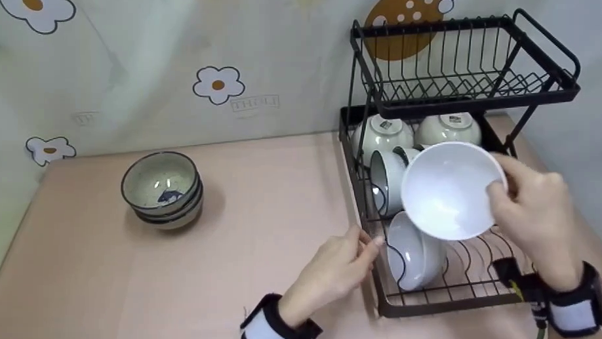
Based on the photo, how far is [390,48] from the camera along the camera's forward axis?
1.758ft

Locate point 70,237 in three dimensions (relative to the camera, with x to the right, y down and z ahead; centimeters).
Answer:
(-40.4, 11.9, 61.2)

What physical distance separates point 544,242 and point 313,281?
23.2 cm

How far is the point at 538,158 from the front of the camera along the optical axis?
0.684 m

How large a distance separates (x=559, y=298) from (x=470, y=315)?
199mm

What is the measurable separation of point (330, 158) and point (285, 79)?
0.182 metres

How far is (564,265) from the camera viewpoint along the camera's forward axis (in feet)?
1.031

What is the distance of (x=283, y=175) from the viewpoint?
0.677m

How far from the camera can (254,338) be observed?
0.362 meters

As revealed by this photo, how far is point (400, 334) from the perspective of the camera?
0.479 metres

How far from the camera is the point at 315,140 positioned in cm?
73.5

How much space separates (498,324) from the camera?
0.480 m

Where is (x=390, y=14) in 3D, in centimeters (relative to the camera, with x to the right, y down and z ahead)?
(14.4, -24.5, 54.4)

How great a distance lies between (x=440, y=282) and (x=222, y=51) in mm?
489

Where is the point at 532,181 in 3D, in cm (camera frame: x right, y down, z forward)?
(22.9, 1.1, 32.9)

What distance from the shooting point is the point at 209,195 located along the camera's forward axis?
0.655 meters

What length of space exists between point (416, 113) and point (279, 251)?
0.310 m
